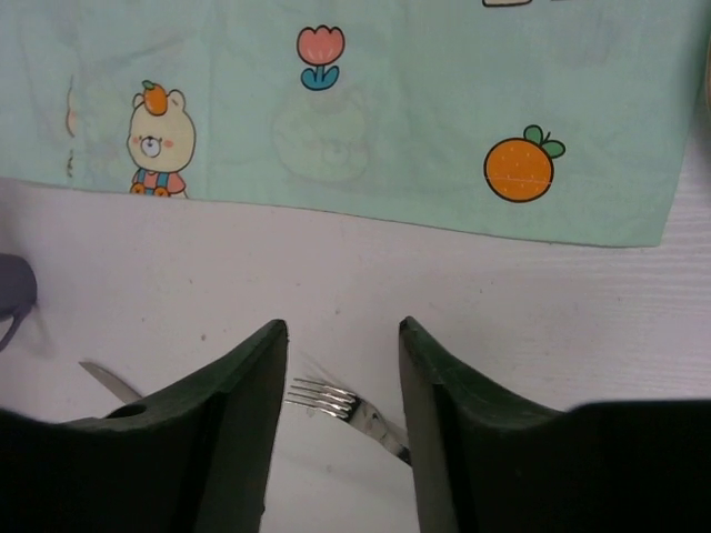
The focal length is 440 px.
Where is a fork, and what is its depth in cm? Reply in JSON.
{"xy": [341, 404], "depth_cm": 30.4}
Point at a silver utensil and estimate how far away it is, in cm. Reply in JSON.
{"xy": [104, 376], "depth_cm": 41.5}
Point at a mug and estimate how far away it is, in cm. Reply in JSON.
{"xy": [18, 282], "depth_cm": 42.3}
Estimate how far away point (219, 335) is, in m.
0.344
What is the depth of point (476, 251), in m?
0.247
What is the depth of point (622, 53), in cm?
20.1
